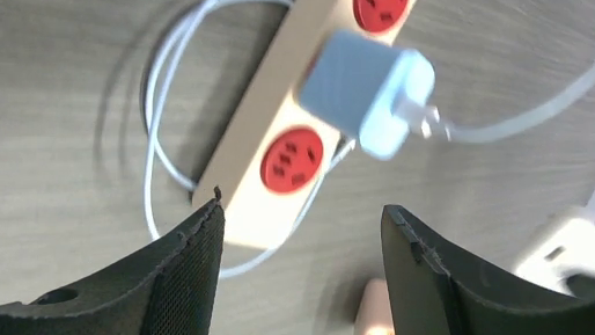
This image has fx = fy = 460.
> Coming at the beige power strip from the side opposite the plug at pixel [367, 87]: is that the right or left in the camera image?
left
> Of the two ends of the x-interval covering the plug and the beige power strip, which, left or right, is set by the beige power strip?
left
